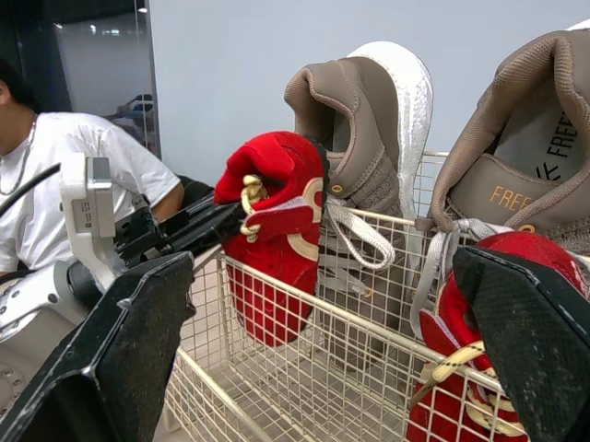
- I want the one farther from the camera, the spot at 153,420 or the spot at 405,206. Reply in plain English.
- The spot at 405,206 is the farther one.
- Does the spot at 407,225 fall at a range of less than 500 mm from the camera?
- Yes.
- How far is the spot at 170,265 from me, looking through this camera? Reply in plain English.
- I'd say 86 mm.
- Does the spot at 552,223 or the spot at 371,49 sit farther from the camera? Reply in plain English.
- The spot at 371,49 is the more distant one.
